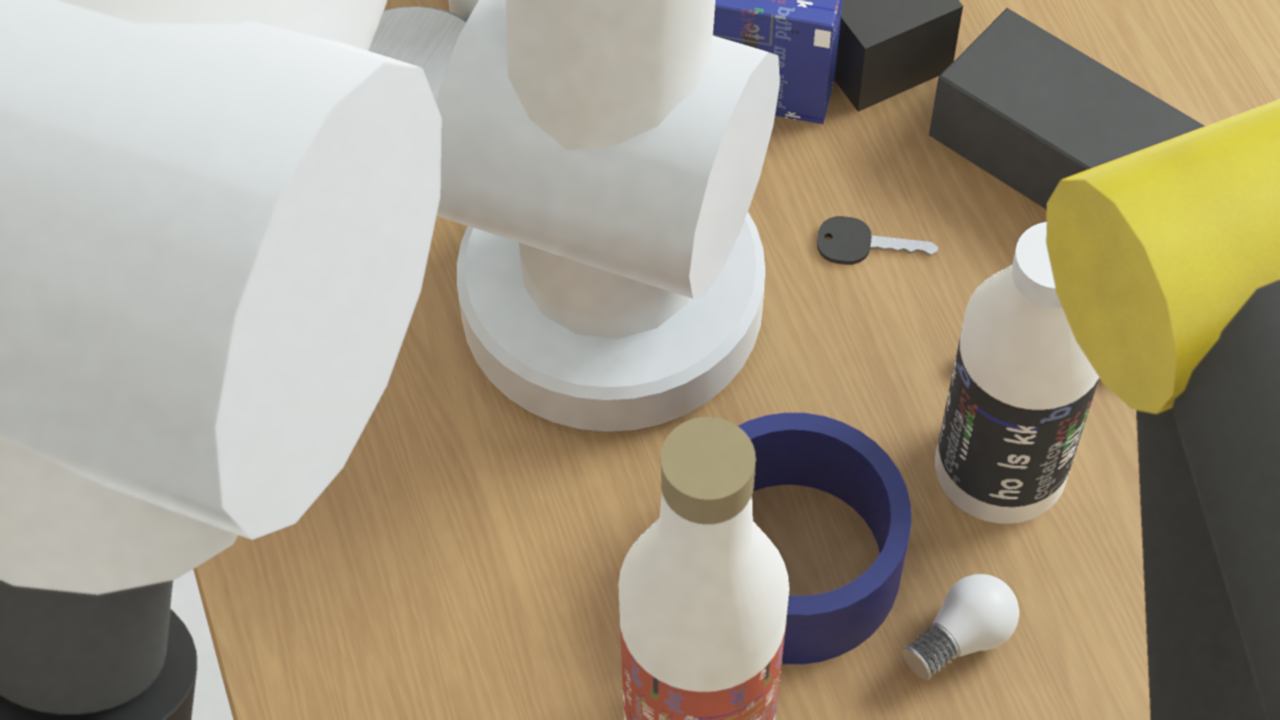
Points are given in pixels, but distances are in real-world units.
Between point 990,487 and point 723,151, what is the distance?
190mm

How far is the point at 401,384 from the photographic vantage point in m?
0.993

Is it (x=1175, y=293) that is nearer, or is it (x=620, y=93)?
(x=1175, y=293)

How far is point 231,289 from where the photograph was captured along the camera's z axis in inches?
16.33

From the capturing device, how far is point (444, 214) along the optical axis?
90.9 centimetres

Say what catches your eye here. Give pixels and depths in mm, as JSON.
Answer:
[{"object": "key", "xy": [860, 241], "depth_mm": 1027}]

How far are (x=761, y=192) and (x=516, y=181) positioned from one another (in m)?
0.205

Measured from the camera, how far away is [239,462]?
1.443ft

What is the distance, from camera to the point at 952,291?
1.017 m

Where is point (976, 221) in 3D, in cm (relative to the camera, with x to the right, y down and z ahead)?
(15.6, -6.4, 103.7)

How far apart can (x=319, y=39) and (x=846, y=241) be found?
59.0cm

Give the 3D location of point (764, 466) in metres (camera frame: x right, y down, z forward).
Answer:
(0.053, 0.045, 0.947)

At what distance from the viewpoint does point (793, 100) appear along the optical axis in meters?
1.056

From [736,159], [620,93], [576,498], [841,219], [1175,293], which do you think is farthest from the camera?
[841,219]

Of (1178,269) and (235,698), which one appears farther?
(235,698)

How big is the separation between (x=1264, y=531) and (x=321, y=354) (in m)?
0.214

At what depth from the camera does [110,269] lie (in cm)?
41.9

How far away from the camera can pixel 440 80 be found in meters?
1.039
